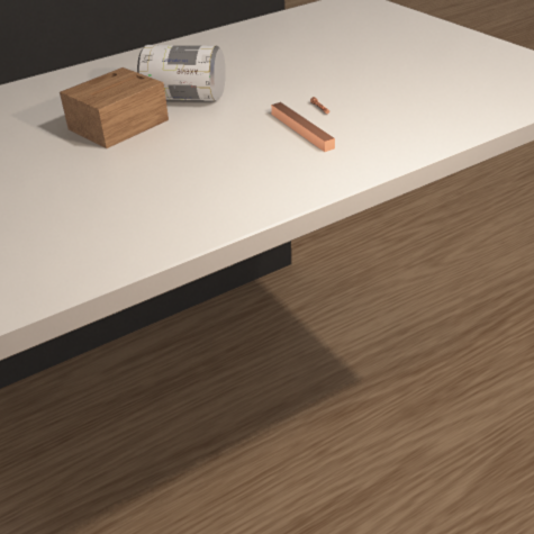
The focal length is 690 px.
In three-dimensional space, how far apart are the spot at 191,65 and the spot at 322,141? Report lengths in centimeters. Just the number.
22.6
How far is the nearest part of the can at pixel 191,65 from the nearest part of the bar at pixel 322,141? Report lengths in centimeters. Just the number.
8.2
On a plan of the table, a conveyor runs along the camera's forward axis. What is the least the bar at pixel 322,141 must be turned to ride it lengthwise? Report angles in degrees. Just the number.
28
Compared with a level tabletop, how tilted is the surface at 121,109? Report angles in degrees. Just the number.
90
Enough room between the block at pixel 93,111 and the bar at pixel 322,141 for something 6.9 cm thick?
Yes.
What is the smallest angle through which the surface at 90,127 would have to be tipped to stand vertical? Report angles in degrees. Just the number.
0
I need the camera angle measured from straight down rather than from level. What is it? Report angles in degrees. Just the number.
53
